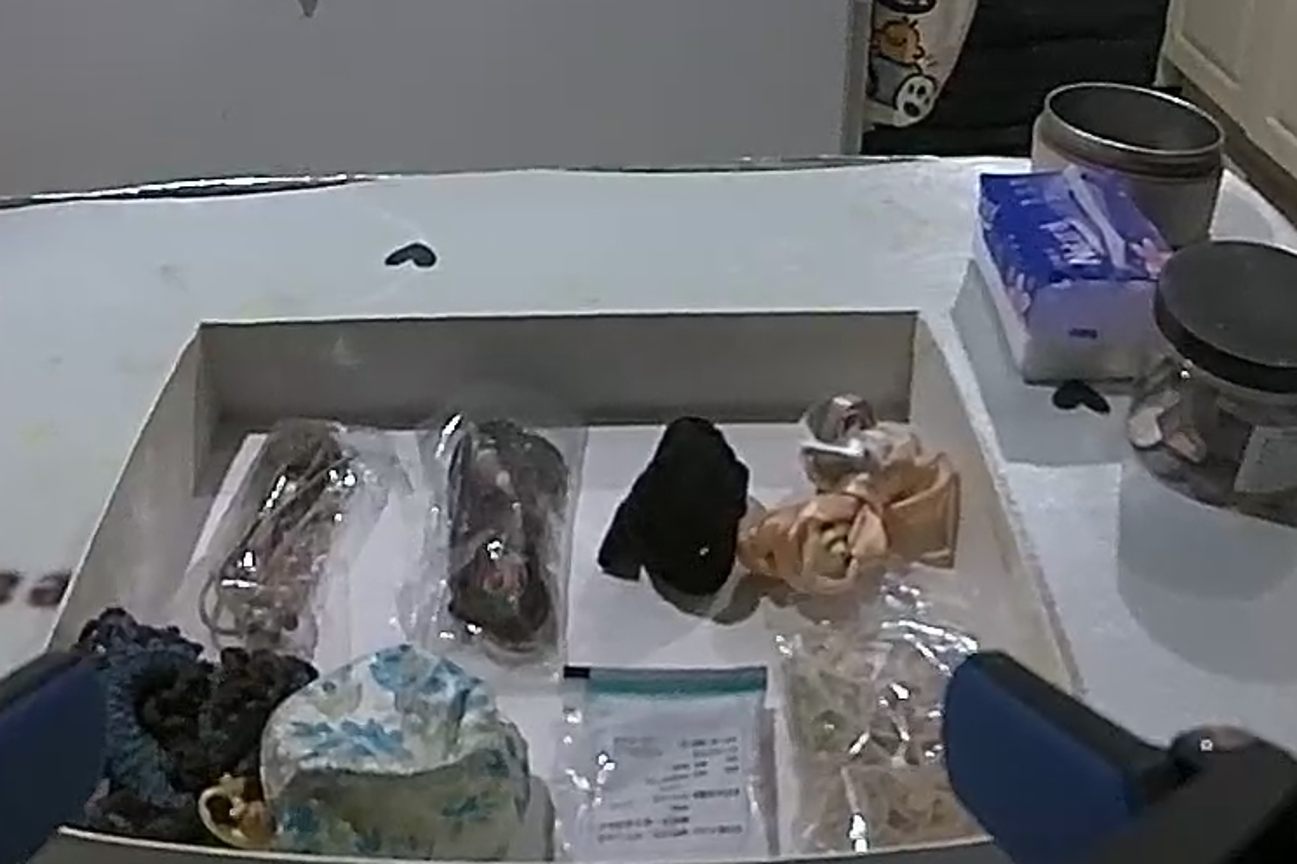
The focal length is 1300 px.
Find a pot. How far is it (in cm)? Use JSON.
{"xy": [1149, 136], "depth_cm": 68.9}
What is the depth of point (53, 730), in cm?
11.5
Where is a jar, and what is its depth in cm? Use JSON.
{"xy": [1236, 411], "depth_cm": 47.2}
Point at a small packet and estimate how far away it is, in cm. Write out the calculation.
Position in the image: (665, 758)
Edges: (559, 771), (766, 764)
Size in pixels = √((766 − 559)² + (771 − 764)²) = 207 px
Actual size ≈ 6.6 cm
Depth = focal length × actual size / size in pixels = 1300 × 6.6 / 207 = 41.4 cm
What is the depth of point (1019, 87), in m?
1.447
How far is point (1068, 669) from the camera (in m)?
0.371
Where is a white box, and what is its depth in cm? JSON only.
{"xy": [627, 371], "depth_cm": 56.1}
